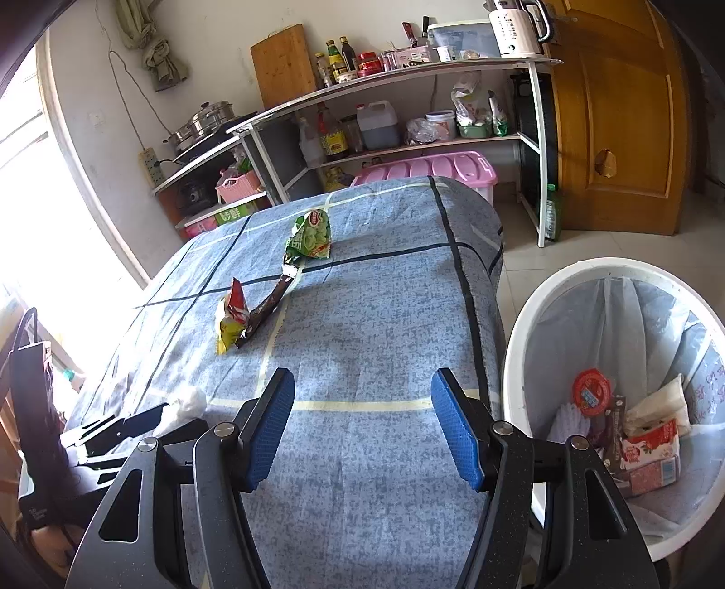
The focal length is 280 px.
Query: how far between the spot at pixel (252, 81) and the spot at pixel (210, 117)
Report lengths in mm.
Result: approx. 354 millimetres
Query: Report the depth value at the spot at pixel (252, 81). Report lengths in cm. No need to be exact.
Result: approx. 103 centimetres
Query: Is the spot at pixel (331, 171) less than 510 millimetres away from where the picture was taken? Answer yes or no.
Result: no
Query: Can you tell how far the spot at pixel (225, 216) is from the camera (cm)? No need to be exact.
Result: approx. 120 centimetres
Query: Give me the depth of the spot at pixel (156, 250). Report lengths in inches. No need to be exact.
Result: approx. 46 inches
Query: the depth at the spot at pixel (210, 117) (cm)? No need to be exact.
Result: approx. 92 centimetres
